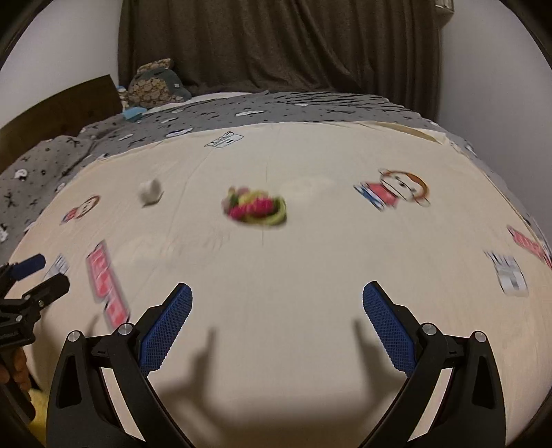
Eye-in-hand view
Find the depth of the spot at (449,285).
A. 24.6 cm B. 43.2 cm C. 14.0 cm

C. 14.0 cm

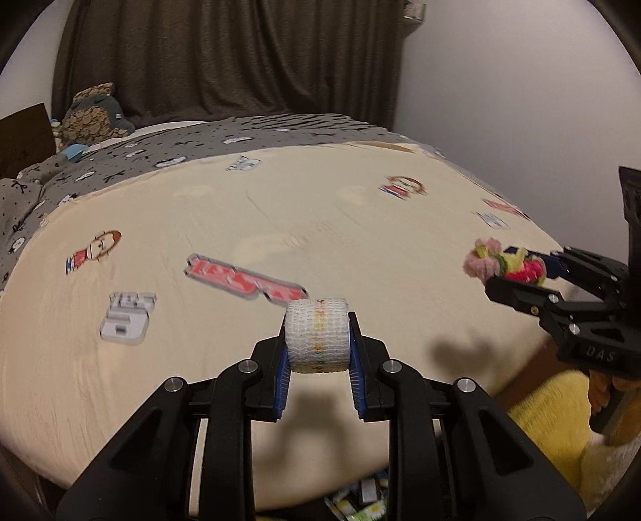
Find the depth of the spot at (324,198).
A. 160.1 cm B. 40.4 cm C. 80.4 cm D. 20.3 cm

B. 40.4 cm

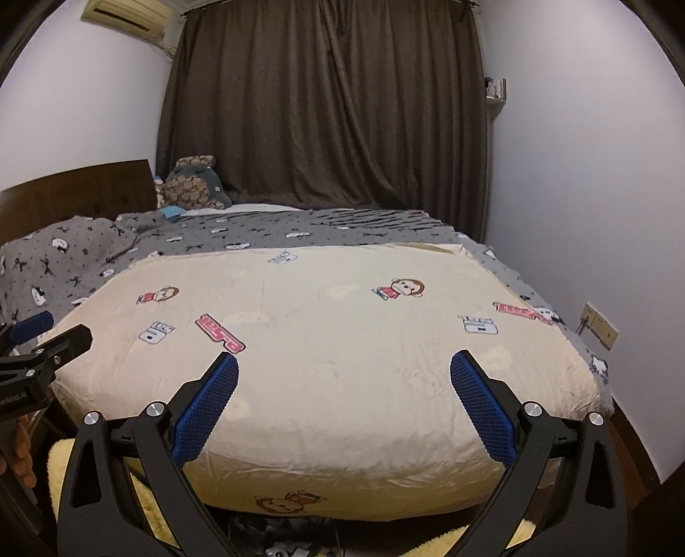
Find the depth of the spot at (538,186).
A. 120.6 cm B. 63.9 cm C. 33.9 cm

A. 120.6 cm

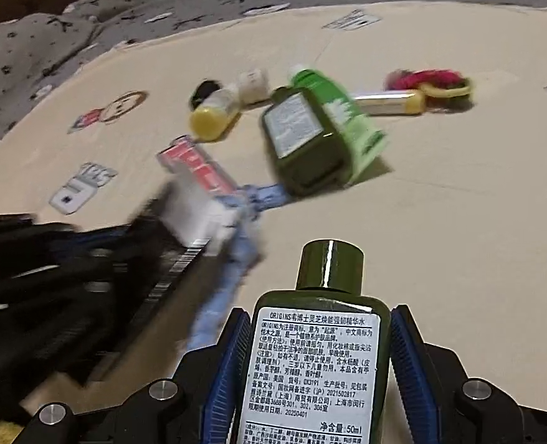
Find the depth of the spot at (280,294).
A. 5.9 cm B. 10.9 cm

B. 10.9 cm

